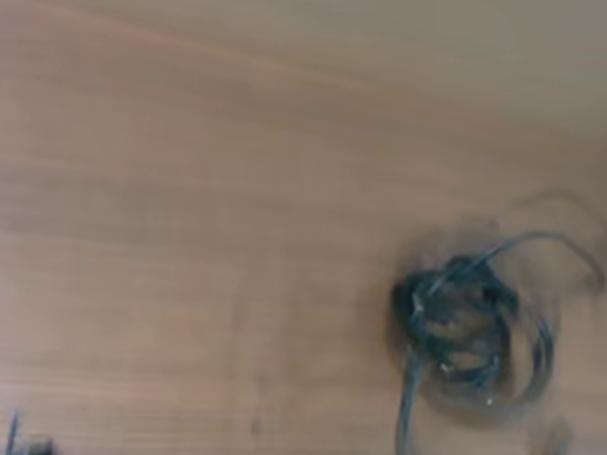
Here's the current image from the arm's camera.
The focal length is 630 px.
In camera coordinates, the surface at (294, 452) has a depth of 345 mm.
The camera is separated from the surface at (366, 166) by 519 mm.
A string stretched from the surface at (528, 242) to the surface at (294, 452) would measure 286 mm.
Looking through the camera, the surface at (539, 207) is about 555 mm away.
